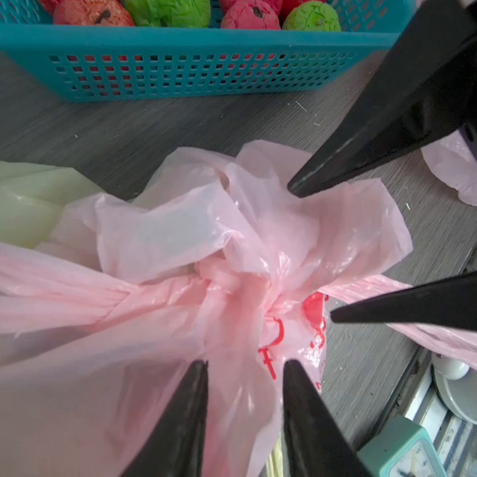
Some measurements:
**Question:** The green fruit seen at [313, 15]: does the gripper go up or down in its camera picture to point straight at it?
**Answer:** Up

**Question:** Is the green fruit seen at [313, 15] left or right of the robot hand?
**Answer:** Right

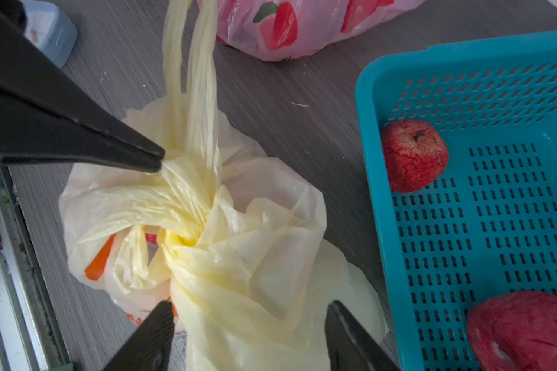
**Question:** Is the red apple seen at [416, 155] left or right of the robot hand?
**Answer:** Right

